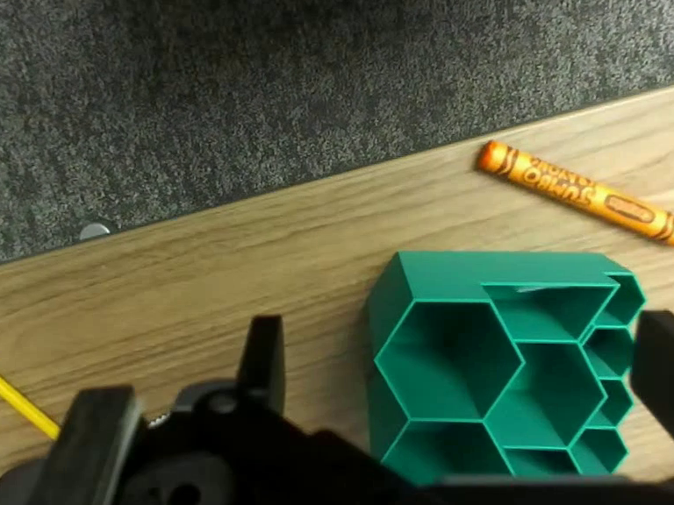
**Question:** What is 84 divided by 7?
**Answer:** 84 divided by 7 is 12.

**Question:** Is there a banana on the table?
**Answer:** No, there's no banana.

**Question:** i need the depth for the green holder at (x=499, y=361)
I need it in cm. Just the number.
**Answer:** 27.4

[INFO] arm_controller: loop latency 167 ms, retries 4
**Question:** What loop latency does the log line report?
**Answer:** The log line reports a loop latency of 167 ms.

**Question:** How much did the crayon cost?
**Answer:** The photo doesn't show what the crayon cost, so I can't tell.

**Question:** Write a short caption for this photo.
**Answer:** Robot gripper above a wooden desktop

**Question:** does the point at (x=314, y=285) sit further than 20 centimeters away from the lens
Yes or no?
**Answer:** yes

